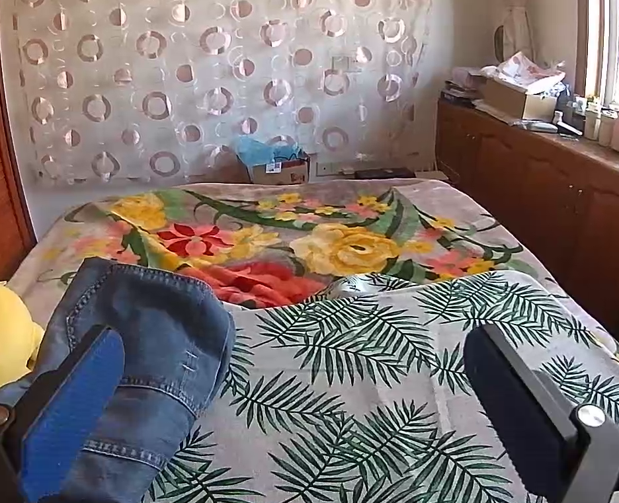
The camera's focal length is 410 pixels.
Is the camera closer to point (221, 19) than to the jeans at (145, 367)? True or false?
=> false
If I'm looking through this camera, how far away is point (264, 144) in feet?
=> roughly 6.7 feet
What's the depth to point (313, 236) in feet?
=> roughly 3.9 feet
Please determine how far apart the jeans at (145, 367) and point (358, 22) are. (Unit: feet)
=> roughly 6.8 feet
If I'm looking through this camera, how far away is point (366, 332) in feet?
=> roughly 1.5 feet
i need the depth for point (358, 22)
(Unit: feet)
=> roughly 6.2 feet
